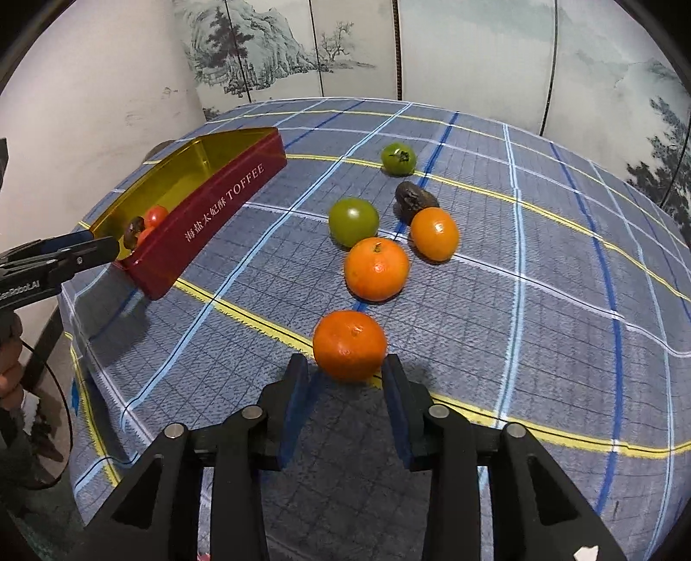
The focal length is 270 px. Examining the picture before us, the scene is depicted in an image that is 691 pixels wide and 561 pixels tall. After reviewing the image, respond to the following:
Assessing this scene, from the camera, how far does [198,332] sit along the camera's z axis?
169 mm

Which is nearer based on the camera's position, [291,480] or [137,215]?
[291,480]

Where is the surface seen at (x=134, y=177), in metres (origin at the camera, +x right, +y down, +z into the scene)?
(-0.470, -0.262, 0.420)

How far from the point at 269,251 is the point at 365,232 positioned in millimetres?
80

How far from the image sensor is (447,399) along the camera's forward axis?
5.09 inches

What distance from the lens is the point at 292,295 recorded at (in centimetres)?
18.2

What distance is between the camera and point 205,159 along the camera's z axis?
34.5 cm

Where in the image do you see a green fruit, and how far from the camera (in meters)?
[353, 221], 0.179 meters

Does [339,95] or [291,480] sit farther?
[339,95]

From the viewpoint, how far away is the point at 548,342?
13.7 centimetres

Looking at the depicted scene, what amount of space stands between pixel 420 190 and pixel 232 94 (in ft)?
5.392

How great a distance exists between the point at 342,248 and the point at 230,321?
100 mm

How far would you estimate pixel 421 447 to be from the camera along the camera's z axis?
2.57 inches

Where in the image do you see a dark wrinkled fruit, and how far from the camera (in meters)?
[413, 197], 0.189 meters

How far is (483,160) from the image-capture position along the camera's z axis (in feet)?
0.924

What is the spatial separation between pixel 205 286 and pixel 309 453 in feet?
0.490

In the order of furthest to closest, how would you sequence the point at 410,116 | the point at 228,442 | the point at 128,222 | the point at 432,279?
the point at 410,116, the point at 128,222, the point at 432,279, the point at 228,442

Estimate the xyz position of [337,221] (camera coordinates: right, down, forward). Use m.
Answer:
(-0.003, -0.051, 0.183)

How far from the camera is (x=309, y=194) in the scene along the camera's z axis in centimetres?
25.4
